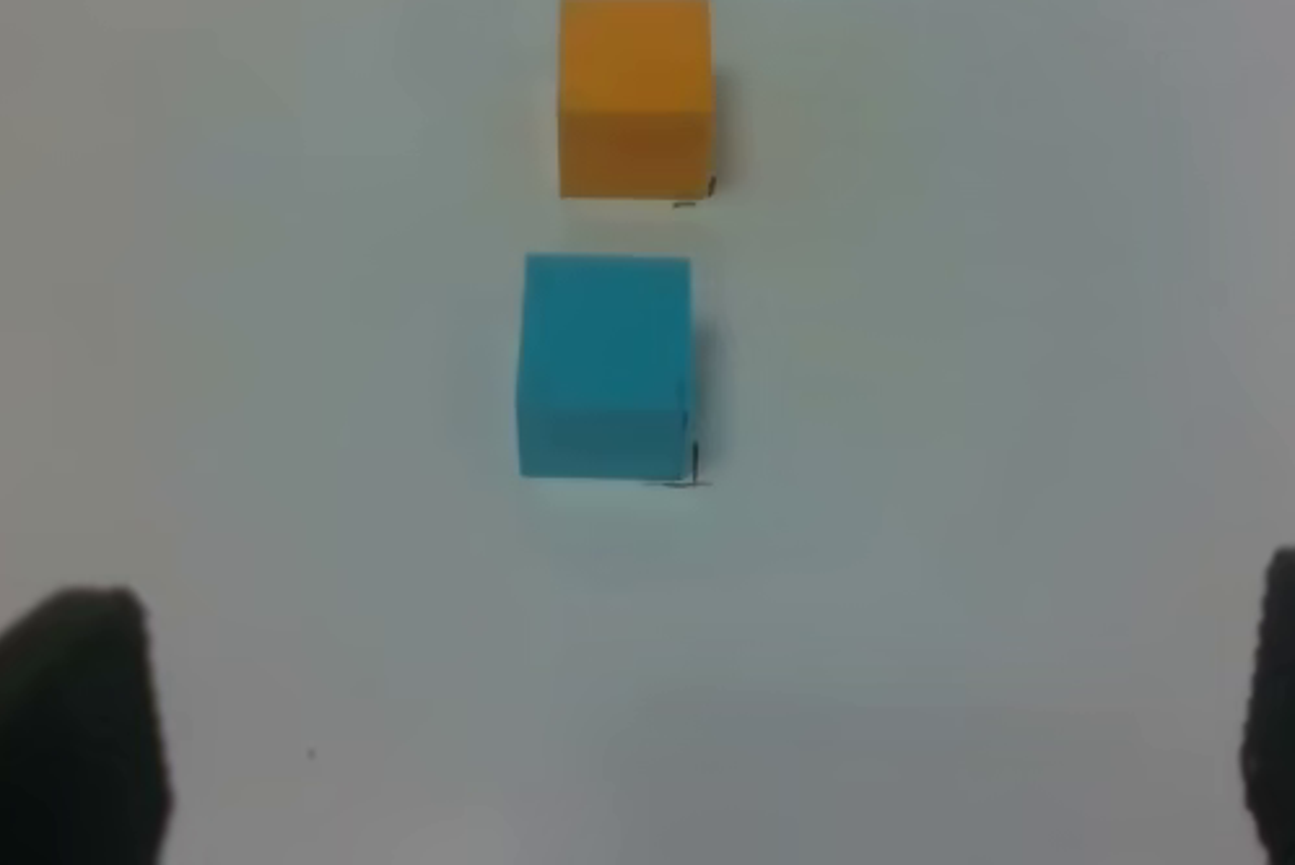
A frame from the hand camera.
**Question:** Judging by the image, how wide do you think the matte light-blue cube near [608, 318] is, in centimeters? Round it.
**Answer:** 4 centimetres

**Question:** How far is it from the matte light-blue cube near [608, 318] over to the matte orange cube near [637, 53], in centimeters? Round it.
**Answer:** 8 centimetres

